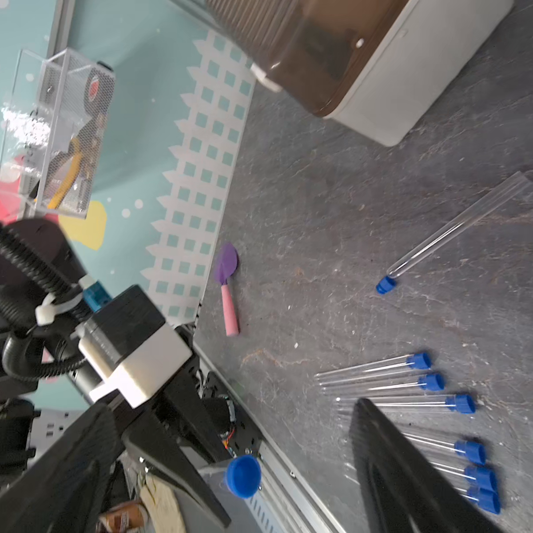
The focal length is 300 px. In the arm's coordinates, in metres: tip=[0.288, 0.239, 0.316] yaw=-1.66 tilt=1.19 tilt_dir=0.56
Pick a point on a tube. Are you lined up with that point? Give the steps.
Tube: at (516, 182)
Going straight down, the gripper lands at: (532, 402)
Error right in the picture: about 0.039 m, after correcting for the viewing angle (in raw pixels, the point is left of the landing spot)
Error up in the picture: about 0.177 m
Picture right, in the arm's axes = (cos(yaw), sin(yaw)) = (cos(-1.66), sin(-1.66)) = (-0.089, -0.996)
Picture up, in the arm's axes = (-sin(yaw), cos(yaw)) = (0.996, -0.089)
Move = error right * picture right + error up * picture up = 0.039 * (-0.089, -0.996) + 0.177 * (0.996, -0.089) = (0.173, -0.055) m
Goal = tip + move = (0.288, 0.239) + (0.173, -0.055) = (0.461, 0.184) m
Distance to move = sqrt(0.173^2 + (-0.055)^2) = 0.182 m
Lined up (within 0.02 m)? 0.182 >= 0.02, so no
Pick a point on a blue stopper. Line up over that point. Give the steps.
Blue stopper: at (244, 469)
Going straight down, the gripper lands at: (532, 402)
Error right in the picture: about -0.045 m
Error up in the picture: about -0.023 m
Picture right, in the arm's axes = (cos(yaw), sin(yaw)) = (cos(-1.66), sin(-1.66)) = (-0.089, -0.996)
Picture up, in the arm's axes = (-sin(yaw), cos(yaw)) = (0.996, -0.089)
Move = error right * picture right + error up * picture up = -0.045 * (-0.089, -0.996) + (-0.023) * (0.996, -0.089) = (-0.019, 0.047) m
Goal = tip + move = (0.288, 0.239) + (-0.019, 0.047) = (0.269, 0.286) m
Distance to move = sqrt((-0.019)^2 + 0.047^2) = 0.051 m
Already lined up (within 0.02 m)? 0.051 >= 0.02, so no
